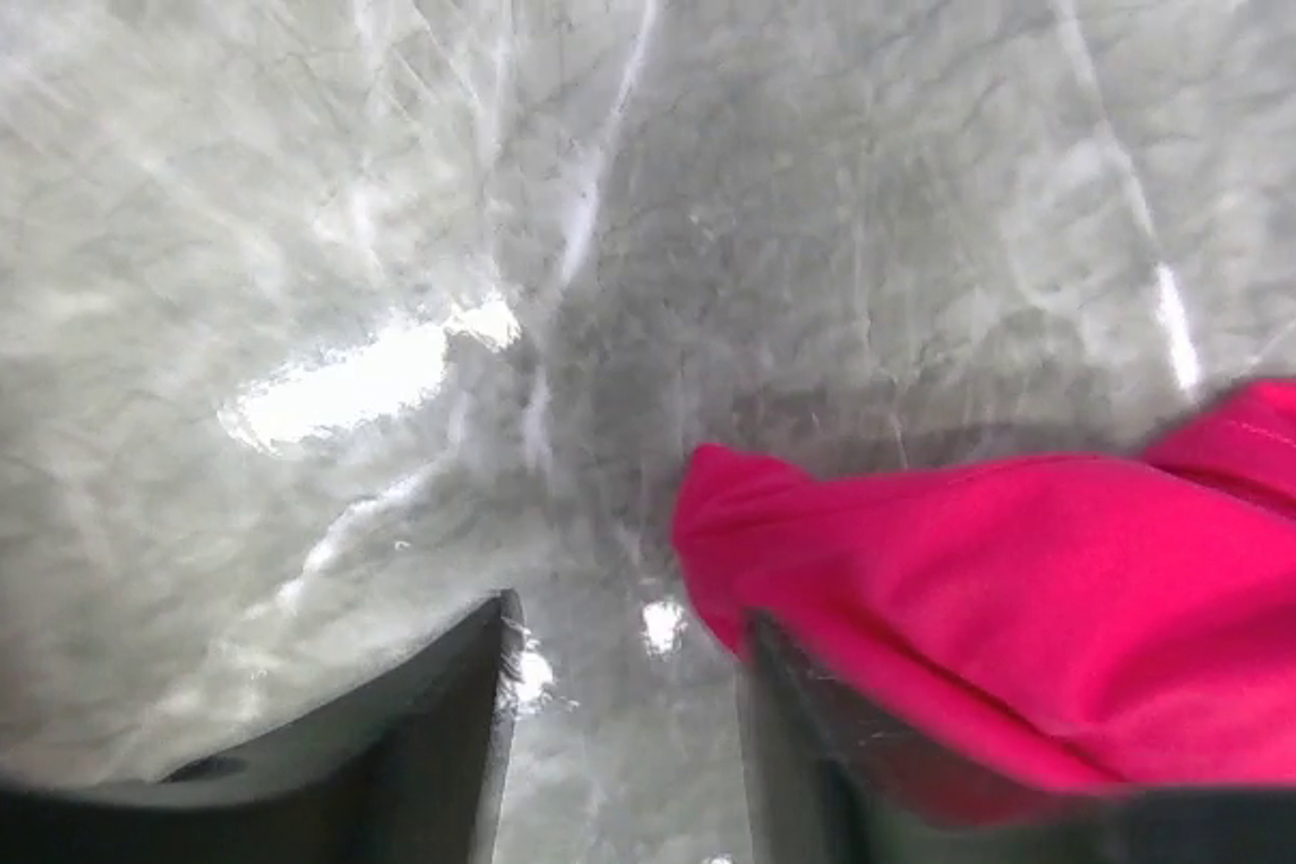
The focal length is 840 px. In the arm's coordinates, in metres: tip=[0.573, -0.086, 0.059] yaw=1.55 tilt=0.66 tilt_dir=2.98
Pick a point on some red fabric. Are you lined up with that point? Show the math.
Red fabric: at (1090, 622)
Spot straight below the gripper: (617, 561)
Error right in the image ≈ 0.085 m
Error up in the image ≈ -0.001 m
Image right, in the arm's axes = (cos(yaw), sin(yaw)) = (cos(1.55), sin(1.55)) = (0.021, 1.000)
Image up, in the arm's axes = (-sin(yaw), cos(yaw)) = (-1.000, 0.021)
Move = error right × image right + error up × image up = 0.085 × (0.021, 1.000) + (-0.001) × (-1.000, 0.021) = (0.003, 0.085) m
Goal = tip + move = (0.573, -0.086) + (0.003, 0.085) = (0.576, -0.001) m
Distance to move = √(0.003² + 0.085²) = 0.085 m
Lined up (within 0.02 m)? 0.085 ≥ 0.02, so no
